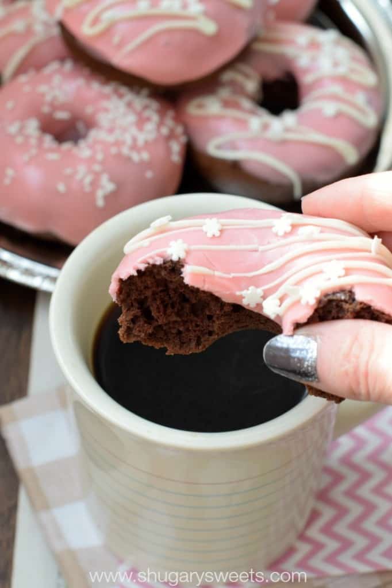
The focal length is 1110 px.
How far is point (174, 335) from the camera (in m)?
0.313
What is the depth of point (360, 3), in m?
0.499
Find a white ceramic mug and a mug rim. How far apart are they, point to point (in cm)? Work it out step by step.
White ceramic mug: at (173, 464), depth ≈ 30.1 cm
Mug rim: at (92, 386), depth ≈ 30.0 cm
Gap in the image plane ≈ 3.1 cm
Depth gap = 30.1 − 30.0 = 0.1 cm
Straight-line distance = √(gap in the image plane² + depth gap²) = √(3.1² + 0.1²) = 3.1 cm
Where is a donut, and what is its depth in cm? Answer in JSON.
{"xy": [289, 133], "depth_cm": 44.9}
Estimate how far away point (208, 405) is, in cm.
32.4
